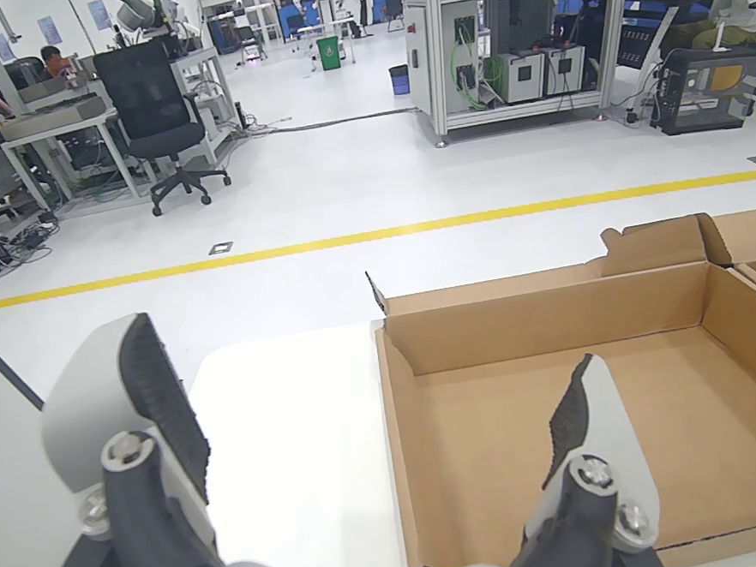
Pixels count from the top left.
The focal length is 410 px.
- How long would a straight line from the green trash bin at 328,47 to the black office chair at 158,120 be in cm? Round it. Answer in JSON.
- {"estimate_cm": 374}
